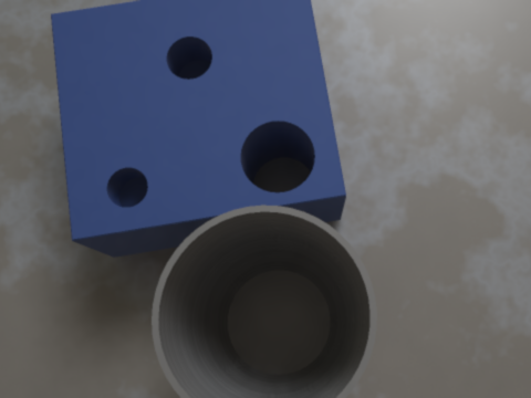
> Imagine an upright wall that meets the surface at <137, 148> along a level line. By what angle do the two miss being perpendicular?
Around 0 deg
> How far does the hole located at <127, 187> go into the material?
Around 1.7 cm
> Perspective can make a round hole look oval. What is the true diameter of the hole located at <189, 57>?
Around 1.9 cm
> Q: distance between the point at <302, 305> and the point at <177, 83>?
Around 11.3 cm
